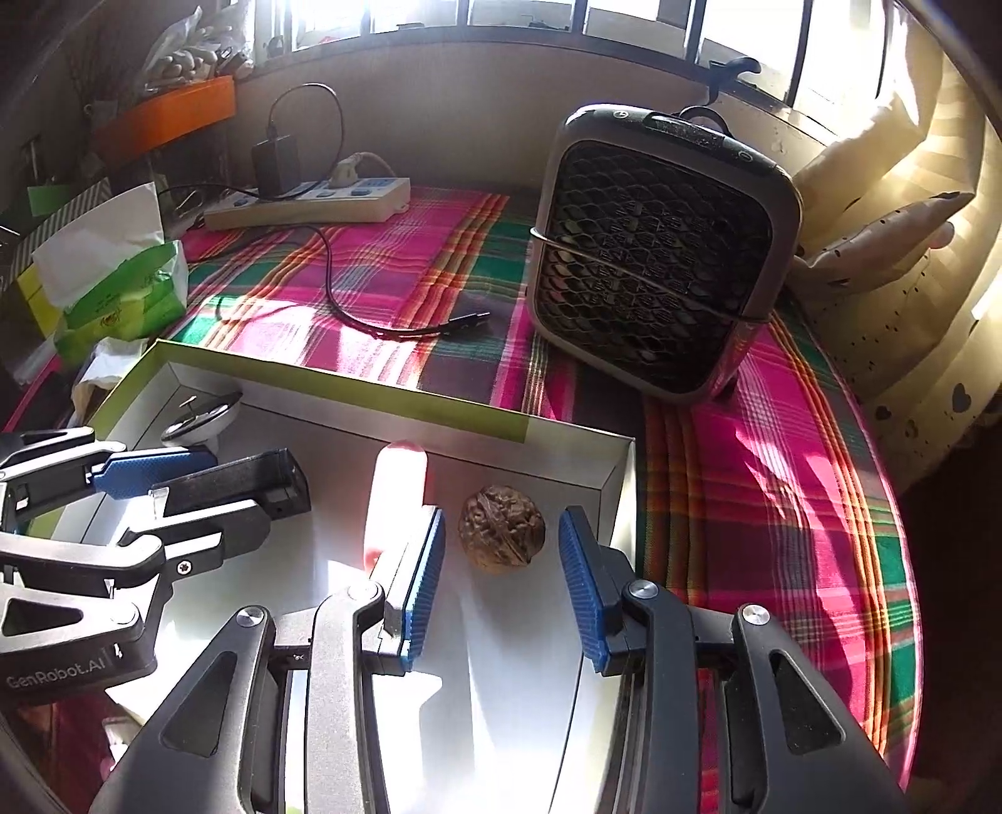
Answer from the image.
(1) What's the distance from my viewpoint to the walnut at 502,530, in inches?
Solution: 4.6 in.
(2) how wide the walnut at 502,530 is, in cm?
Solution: 2.7 cm.
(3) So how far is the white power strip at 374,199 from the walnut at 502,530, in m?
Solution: 0.319 m.
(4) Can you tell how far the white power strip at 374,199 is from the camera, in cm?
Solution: 29.8 cm.
